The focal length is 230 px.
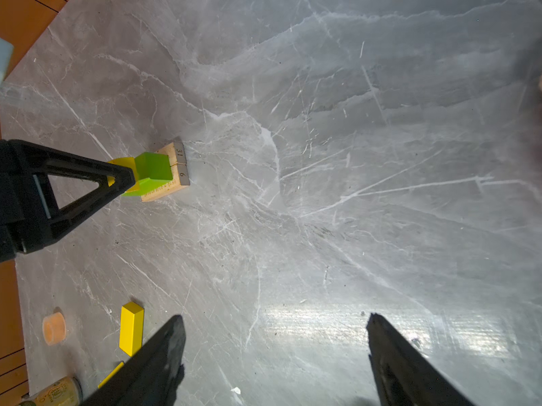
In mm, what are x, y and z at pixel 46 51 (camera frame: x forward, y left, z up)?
(448, 437, 276)

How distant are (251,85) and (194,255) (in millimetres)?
194

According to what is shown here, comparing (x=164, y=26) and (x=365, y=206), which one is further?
(x=164, y=26)

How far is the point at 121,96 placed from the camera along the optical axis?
336 millimetres

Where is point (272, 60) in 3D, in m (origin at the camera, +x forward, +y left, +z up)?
(0.219, -0.002, 0.130)

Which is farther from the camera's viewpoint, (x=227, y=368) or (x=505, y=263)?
(x=227, y=368)

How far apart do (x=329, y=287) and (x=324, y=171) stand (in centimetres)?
9.7

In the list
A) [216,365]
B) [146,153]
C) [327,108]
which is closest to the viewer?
[327,108]

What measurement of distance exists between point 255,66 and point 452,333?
0.883 ft

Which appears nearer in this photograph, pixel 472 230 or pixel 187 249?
pixel 472 230

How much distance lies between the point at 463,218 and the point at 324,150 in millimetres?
111

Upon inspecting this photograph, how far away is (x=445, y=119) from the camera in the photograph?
0.157 metres

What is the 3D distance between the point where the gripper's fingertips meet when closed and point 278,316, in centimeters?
14.6

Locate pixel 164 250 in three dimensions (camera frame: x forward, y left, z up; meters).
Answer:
(0.306, 0.139, -0.059)

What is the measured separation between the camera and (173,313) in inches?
11.95

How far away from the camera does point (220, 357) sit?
0.883 ft

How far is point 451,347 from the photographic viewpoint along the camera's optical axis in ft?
0.535

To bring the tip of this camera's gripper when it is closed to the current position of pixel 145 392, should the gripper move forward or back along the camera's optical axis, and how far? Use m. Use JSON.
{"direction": "back", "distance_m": 0.025}

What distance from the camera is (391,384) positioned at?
0.080 metres

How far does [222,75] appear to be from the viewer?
249 millimetres

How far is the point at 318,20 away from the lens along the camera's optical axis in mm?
196

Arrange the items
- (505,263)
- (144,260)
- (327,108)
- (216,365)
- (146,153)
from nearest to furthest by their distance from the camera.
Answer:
1. (505,263)
2. (327,108)
3. (146,153)
4. (216,365)
5. (144,260)

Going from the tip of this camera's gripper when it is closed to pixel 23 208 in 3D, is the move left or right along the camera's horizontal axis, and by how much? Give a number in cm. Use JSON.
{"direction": "left", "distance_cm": 15.2}

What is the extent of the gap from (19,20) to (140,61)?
0.384m

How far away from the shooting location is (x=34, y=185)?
14.8 cm

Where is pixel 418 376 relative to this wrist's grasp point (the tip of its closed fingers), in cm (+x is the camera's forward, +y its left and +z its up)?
(-3.2, -3.9, 0.3)

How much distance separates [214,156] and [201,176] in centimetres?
2.8
